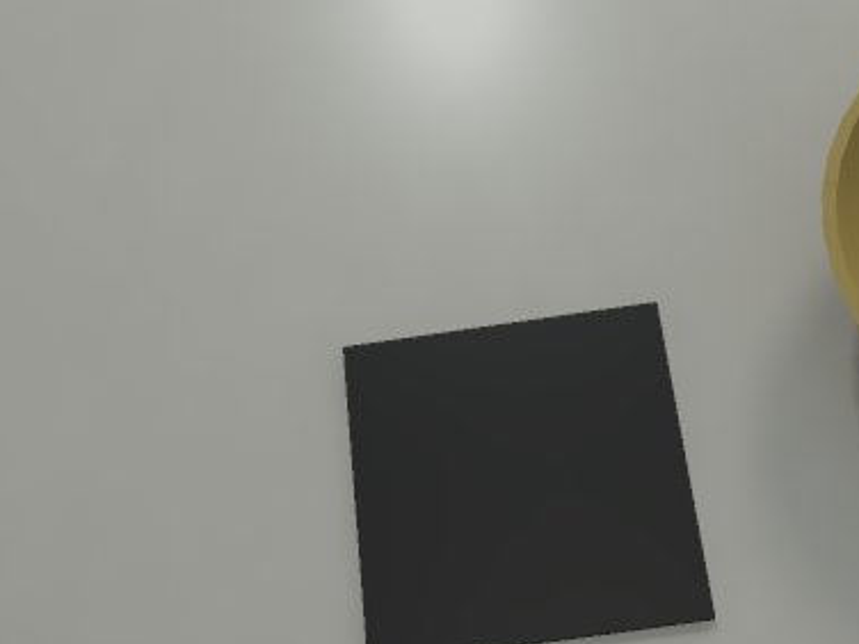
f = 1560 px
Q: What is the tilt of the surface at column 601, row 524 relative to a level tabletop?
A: approx. 0 degrees
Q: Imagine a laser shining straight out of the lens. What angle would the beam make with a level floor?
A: approx. 64 degrees
